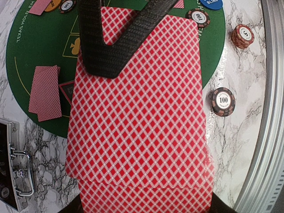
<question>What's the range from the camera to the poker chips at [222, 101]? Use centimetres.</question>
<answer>20 cm</answer>
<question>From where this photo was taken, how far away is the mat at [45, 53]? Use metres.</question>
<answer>0.23 m</answer>
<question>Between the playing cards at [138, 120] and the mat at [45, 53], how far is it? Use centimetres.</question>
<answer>27 cm</answer>
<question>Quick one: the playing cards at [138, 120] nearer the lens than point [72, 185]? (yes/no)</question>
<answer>Yes</answer>
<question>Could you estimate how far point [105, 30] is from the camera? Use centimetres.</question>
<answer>6 cm</answer>
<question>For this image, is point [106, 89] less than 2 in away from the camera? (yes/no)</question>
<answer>No</answer>
